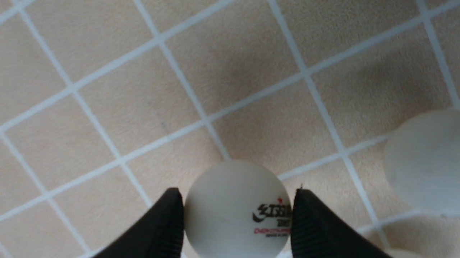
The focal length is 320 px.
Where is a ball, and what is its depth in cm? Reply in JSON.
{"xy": [422, 148], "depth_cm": 10.9}
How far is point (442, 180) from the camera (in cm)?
10.6
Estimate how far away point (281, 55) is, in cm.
13.4
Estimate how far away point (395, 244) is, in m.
0.153
